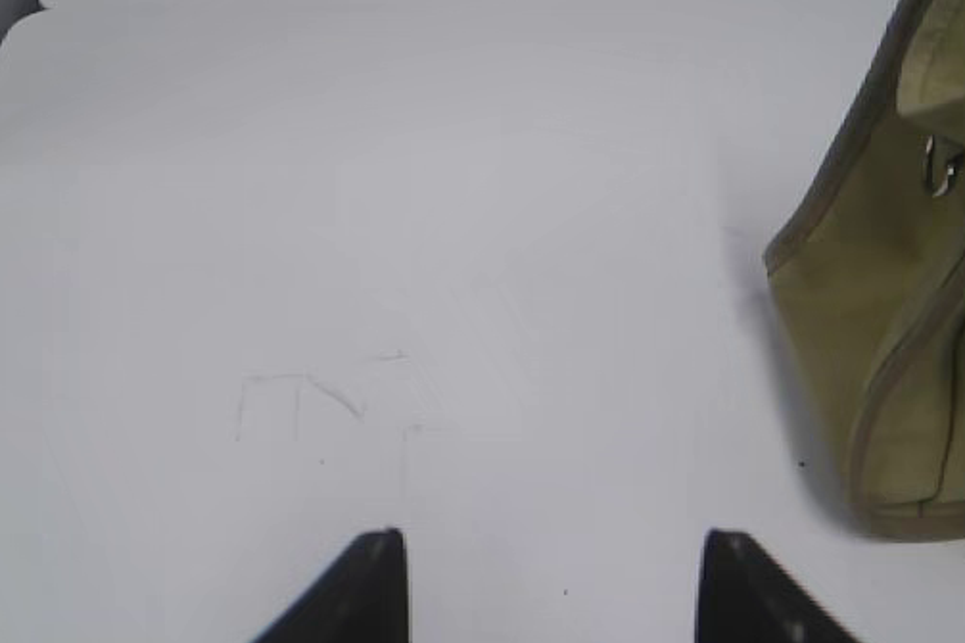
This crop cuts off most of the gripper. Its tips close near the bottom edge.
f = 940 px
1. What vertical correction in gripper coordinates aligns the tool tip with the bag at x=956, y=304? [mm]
24 millimeters down
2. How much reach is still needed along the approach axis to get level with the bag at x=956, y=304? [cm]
20.4 centimeters
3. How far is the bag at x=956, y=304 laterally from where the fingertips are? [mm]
137 millimeters to the right
